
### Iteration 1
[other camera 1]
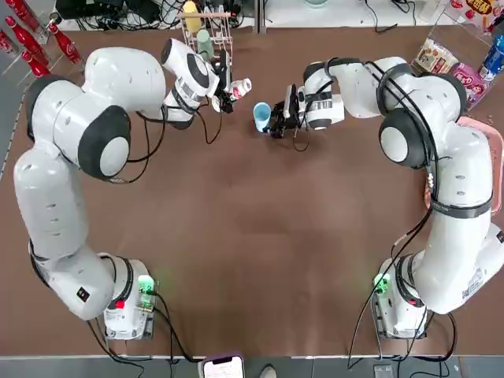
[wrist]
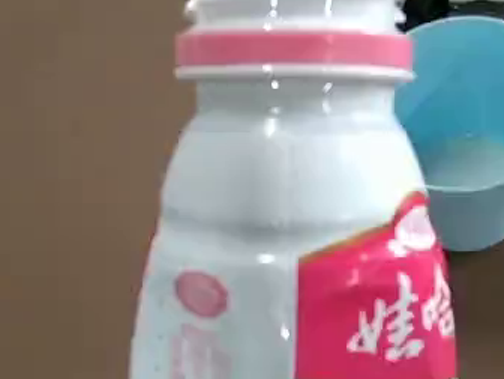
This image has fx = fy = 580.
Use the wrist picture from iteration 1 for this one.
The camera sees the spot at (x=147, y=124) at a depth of 0.365 m.

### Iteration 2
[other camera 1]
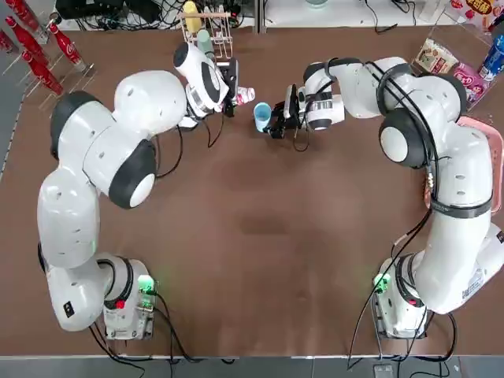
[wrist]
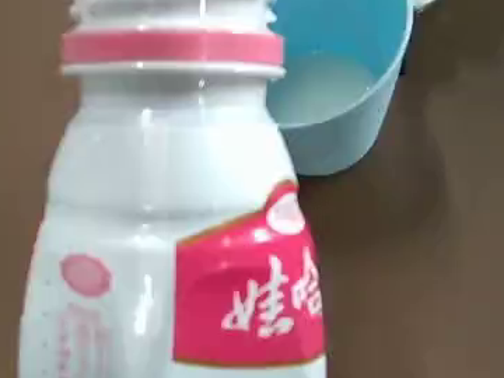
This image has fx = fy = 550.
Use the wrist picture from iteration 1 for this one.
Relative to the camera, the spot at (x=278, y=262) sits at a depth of 0.084 m.
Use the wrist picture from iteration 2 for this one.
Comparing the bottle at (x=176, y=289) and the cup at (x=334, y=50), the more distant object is the cup.
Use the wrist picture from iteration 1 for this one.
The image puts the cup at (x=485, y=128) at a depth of 0.260 m.
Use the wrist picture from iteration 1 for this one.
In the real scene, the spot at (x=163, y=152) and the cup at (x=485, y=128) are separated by 0.181 m, point to point.
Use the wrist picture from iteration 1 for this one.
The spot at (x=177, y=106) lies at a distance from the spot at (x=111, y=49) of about 0.080 m.
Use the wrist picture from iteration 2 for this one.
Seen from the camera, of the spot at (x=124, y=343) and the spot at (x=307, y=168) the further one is the spot at (x=307, y=168).
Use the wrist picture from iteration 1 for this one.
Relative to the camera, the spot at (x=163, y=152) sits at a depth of 0.349 m.
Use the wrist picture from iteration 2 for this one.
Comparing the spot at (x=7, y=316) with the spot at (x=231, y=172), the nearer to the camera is the spot at (x=231, y=172).
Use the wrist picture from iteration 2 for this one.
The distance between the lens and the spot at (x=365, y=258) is 0.238 m.
